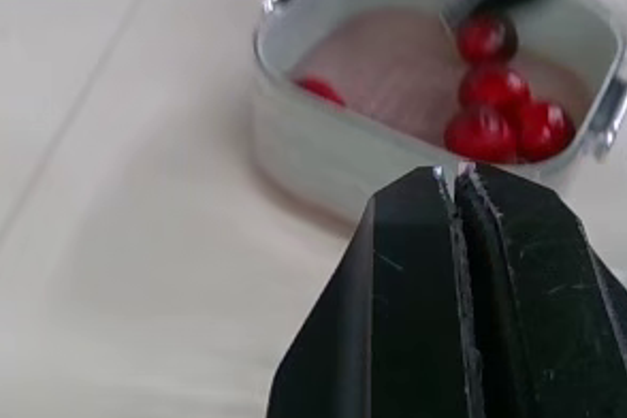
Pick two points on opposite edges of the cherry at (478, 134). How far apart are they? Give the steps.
True span ~ 3.1 cm
Edge pixels: (444, 134), (515, 134)
Span in pixels = 515 - 444 = 71 px
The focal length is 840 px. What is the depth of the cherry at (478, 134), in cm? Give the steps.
Depth = focal length * true span / span in pixels = 840 * 3.1 / 71 = 36.7 cm
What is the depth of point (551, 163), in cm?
31.8
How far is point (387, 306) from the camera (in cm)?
6.6
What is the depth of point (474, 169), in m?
0.09
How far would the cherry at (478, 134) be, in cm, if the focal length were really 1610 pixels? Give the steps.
Depth = focal length * true span / span in pixels = 1610 * 3.1 / 71 = 70.3 cm
